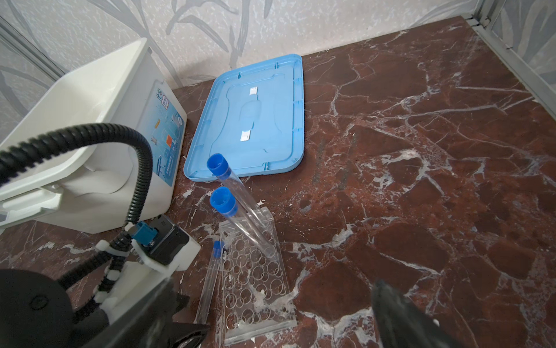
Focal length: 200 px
How far past the fingertips, in the pointing direction, is the tube at pixel <223, 201>, in cm?
About 5.7 centimeters.
How far apart sideways are the gripper tips and the tube at pixel <223, 201>, and in what direction, in cm?
3.3 centimeters left.
How far should the fingers shift up or down, in the wrist frame, to be in line with the tube at pixel <223, 201>, in cm?
0.9 centimeters up.
